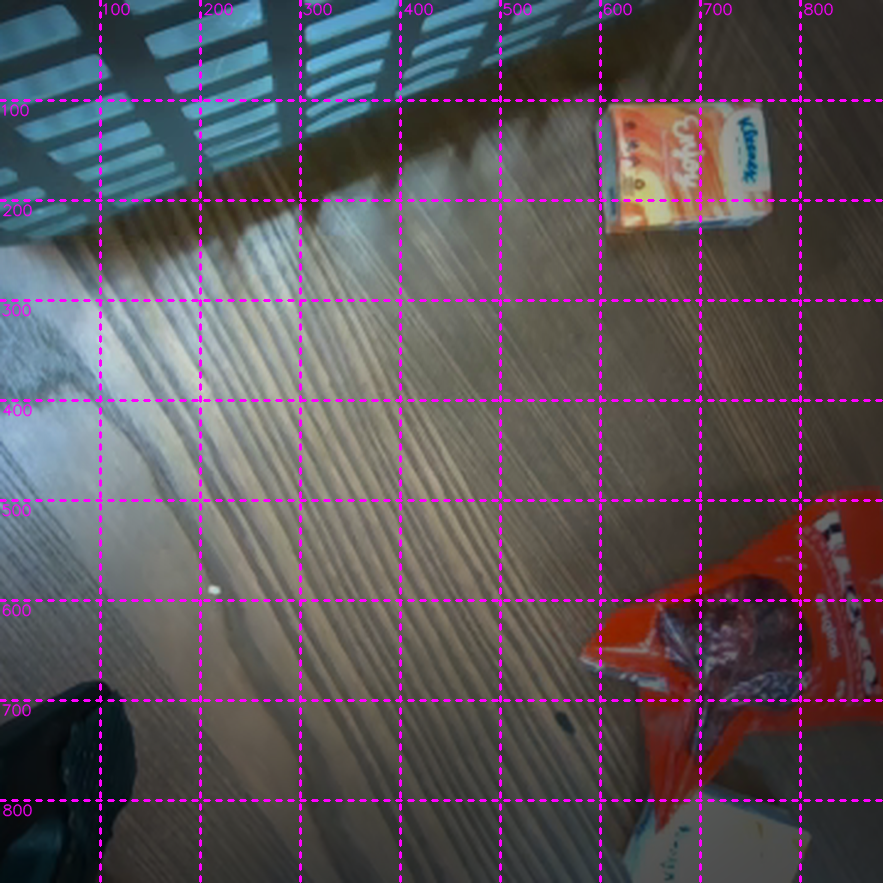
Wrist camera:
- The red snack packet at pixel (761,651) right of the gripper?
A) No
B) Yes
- B) Yes
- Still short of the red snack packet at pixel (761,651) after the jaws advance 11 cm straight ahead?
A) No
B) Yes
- B) Yes
